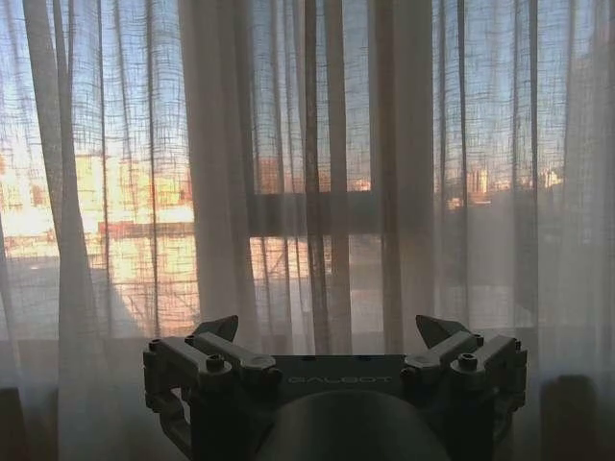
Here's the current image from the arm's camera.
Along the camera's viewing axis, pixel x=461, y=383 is one hundred seven millimetres out.
